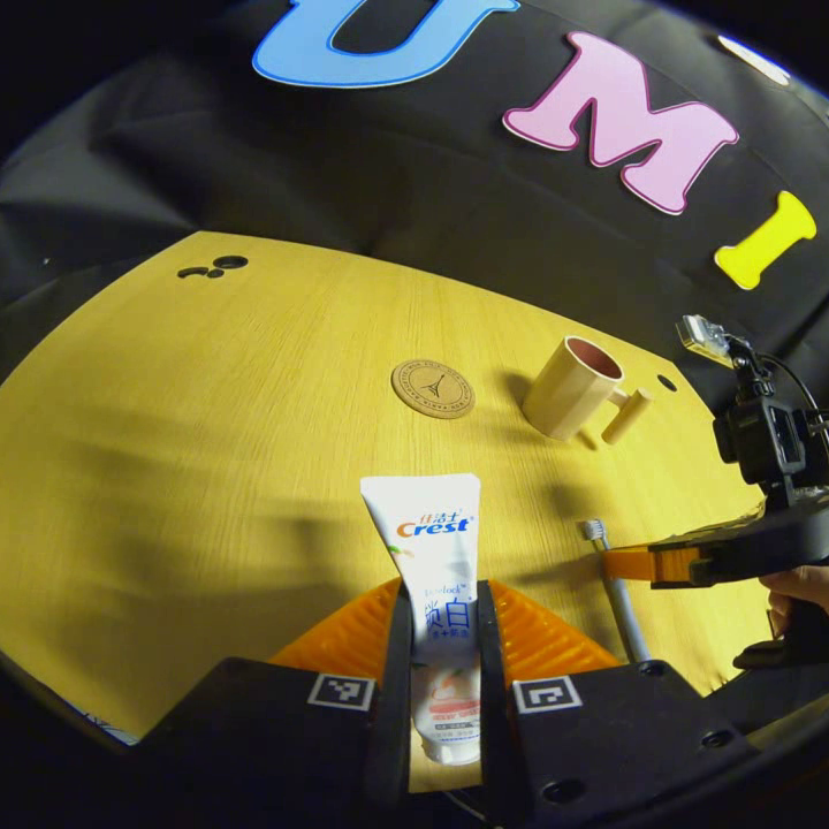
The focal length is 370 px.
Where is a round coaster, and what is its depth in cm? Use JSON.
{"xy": [428, 383], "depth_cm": 39.8}
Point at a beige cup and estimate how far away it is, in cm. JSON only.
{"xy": [576, 383], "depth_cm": 35.9}
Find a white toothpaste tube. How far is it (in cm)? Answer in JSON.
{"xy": [423, 508], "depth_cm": 10.8}
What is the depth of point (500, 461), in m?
0.353
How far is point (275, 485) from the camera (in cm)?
24.5
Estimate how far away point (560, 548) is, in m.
0.295
